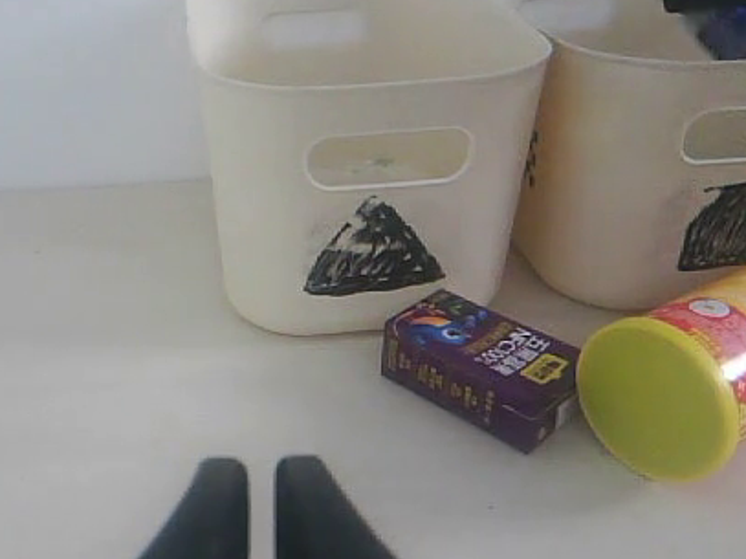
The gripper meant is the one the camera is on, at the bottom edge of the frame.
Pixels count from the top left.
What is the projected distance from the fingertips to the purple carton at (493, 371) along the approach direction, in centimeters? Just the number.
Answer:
26.4
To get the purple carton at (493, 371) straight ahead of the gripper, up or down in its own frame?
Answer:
down
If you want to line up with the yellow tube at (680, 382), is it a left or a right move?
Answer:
right
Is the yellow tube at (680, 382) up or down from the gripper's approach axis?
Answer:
down
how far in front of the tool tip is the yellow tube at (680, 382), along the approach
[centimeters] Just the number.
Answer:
21.1
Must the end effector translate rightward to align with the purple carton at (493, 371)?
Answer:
Yep.
